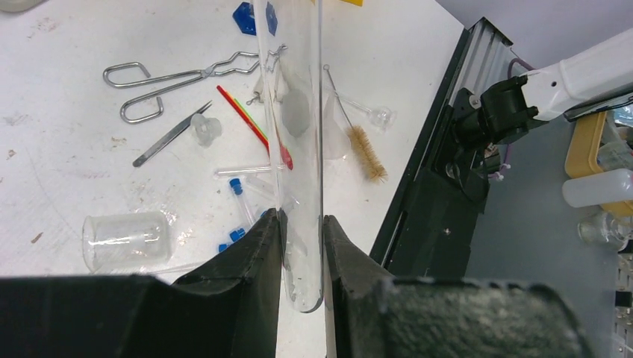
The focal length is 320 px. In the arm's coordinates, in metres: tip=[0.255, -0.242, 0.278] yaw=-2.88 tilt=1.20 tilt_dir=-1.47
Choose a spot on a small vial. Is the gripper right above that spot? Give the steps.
Small vial: pixel (236, 184)
Spot straight below the gripper: (227, 254)
Gap right in the image ≈ 0.003 m
Gap up in the image ≈ 0.084 m
Image right, in the arm's axes = (cos(yaw), sin(yaw)) = (cos(-2.88), sin(-2.88)) = (-0.966, -0.259)
Image up, in the arm's axes = (-sin(yaw), cos(yaw)) = (0.259, -0.966)
Move = gap right * image right + gap up * image up = 0.003 * (-0.966, -0.259) + 0.084 * (0.259, -0.966) = (0.019, -0.082) m
New position = tip + move = (0.255, -0.242) + (0.019, -0.082) = (0.274, -0.324) m
Distance to move = sqrt(0.019^2 + (-0.082)^2) = 0.084 m
Lined up (within 0.02 m)? 0.084 >= 0.02, so no
